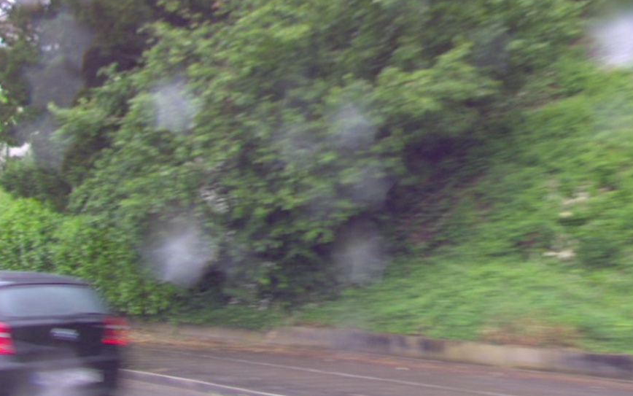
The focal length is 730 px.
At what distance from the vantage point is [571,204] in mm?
12896

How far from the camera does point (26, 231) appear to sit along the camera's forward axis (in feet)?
55.8

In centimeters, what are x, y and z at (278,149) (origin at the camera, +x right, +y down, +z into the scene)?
(-58, -73, 1165)

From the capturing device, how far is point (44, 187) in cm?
1679

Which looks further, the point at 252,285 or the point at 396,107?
the point at 252,285

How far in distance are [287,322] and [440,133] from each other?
4054 mm

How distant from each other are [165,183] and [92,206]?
3.90 m

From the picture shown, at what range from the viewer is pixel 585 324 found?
8.93 m

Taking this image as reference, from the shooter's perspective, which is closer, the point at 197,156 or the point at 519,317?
the point at 519,317

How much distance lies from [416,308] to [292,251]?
2279mm

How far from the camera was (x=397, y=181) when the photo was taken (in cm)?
1170

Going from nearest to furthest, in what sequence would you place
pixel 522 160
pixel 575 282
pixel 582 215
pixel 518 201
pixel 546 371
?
pixel 546 371
pixel 575 282
pixel 582 215
pixel 518 201
pixel 522 160

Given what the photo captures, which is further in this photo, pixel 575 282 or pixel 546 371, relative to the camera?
pixel 575 282

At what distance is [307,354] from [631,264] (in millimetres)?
5287

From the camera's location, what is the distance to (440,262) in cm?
1293

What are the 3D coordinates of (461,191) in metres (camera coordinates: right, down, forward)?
(3.15, -0.13, 15.66)

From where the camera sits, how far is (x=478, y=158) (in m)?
16.2

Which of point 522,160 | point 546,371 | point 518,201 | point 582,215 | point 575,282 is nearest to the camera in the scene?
point 546,371

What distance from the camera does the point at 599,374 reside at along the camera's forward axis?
8436mm

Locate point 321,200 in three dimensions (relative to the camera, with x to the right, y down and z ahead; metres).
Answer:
(0.08, 0.04, 11.15)

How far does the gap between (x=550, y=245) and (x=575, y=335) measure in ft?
11.8

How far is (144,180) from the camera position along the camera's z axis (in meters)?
14.0

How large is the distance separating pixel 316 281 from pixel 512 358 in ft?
13.4
